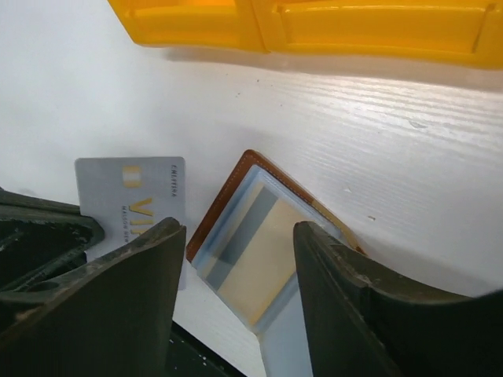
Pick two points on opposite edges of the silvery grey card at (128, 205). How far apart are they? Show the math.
Real span ≈ 5.5 cm
Opposite edges: (80, 210), (185, 201)
Apparent span = √((185 − 80)² + (210 − 201)²) = 105 px
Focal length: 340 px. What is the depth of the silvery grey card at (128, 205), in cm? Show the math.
Distance = focal length × real span / apparent span = 340 × 5.5 / 105 = 17.8 cm
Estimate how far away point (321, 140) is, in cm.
21.3
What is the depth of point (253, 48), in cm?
20.5
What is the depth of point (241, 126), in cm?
24.5
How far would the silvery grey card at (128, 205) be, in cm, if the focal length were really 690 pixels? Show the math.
Distance = focal length × real span / apparent span = 690 × 5.5 / 105 = 36.1 cm
